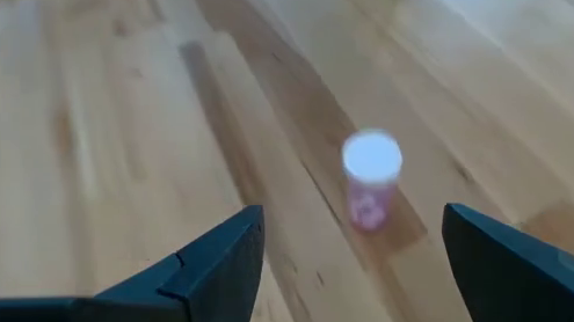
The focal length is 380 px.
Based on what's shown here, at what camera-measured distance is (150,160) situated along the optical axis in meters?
0.258

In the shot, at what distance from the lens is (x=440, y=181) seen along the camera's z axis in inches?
8.73

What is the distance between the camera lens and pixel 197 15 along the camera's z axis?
1.112ft

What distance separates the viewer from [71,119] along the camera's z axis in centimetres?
28.8

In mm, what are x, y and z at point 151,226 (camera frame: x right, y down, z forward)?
(-79, 39, 231)

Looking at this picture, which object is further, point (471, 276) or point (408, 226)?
point (408, 226)

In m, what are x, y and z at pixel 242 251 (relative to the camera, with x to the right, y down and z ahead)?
(-0.010, 0.020, 0.085)

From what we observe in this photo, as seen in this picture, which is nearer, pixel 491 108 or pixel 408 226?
pixel 408 226

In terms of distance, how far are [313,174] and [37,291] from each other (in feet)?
0.545

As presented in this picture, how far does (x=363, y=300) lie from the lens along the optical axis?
19.2cm

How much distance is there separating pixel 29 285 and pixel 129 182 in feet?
0.245

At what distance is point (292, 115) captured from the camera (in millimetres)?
264

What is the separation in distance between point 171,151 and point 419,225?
16.7 cm

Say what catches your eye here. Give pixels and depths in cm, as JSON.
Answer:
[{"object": "light pink bottle", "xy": [371, 191], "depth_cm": 16.8}]

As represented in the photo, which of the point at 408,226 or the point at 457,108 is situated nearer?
the point at 408,226

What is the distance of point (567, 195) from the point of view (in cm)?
20.6

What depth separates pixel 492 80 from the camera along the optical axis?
0.258 m

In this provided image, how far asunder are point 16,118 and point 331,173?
0.780 feet
